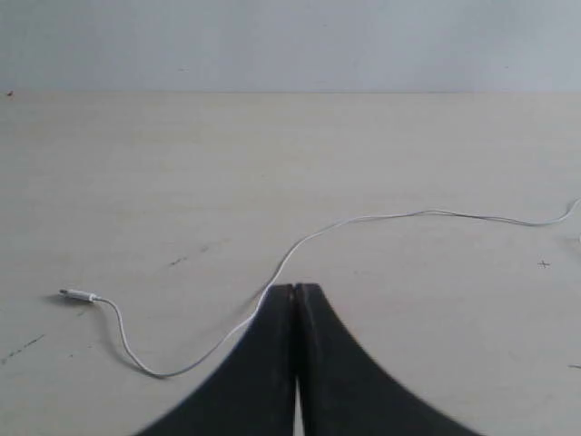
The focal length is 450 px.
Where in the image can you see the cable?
[381,217]

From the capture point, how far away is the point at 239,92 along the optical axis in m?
0.673

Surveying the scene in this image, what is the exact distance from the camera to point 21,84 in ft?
2.034

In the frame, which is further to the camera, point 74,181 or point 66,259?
point 74,181

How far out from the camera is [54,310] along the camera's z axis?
1.080 feet

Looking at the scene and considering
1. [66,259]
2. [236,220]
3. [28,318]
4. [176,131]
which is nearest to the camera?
[28,318]

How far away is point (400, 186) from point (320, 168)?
9.2 centimetres

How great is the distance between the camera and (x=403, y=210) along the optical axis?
1.492 feet

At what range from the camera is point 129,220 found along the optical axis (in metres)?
0.416

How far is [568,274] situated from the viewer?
393 millimetres

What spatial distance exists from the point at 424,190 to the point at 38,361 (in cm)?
38.3

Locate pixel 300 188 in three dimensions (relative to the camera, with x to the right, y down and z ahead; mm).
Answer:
(12, -10, 475)

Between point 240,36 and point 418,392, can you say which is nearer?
point 418,392

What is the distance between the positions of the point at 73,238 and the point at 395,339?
0.920ft

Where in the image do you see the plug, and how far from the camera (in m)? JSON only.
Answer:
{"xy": [77, 294], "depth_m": 0.338}

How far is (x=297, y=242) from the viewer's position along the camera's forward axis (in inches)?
15.94

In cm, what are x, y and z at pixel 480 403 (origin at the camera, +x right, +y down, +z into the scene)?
(12.3, 13.2, 29.0)

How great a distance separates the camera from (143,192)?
0.452 metres

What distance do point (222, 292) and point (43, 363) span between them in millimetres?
127
